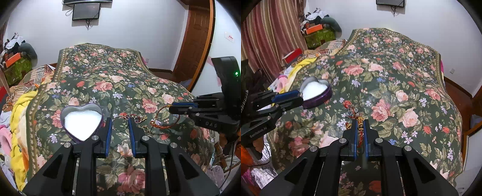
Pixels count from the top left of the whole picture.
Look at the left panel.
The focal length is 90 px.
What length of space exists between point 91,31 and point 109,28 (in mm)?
288

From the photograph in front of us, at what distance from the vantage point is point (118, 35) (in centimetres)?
129.9

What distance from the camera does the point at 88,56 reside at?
646 mm

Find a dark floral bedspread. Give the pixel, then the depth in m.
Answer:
(105, 84), 0.300 m

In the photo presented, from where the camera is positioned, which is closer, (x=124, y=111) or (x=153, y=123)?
(x=153, y=123)

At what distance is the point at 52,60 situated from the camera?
45.90 inches

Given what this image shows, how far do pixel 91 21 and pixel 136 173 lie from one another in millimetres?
1626

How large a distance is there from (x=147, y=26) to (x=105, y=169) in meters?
1.884

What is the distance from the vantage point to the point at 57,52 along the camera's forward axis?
1126 millimetres

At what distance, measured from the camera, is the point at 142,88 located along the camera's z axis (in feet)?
1.021

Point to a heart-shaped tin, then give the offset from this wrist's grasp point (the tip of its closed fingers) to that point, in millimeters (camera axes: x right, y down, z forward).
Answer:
(82, 122), offset (-85, 21, 56)

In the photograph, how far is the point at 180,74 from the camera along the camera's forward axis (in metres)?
1.817

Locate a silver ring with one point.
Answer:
[120, 124]

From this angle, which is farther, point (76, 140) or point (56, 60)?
point (56, 60)

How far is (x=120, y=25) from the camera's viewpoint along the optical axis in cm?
118.1

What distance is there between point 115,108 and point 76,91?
139mm

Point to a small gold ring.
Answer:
[145, 128]

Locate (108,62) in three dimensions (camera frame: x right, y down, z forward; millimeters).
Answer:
(-94, -258, 649)

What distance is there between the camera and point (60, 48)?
1.109 meters

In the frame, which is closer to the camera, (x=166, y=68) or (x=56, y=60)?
(x=56, y=60)

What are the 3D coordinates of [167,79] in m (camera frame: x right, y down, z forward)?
(1.054, -0.417, 1.903)
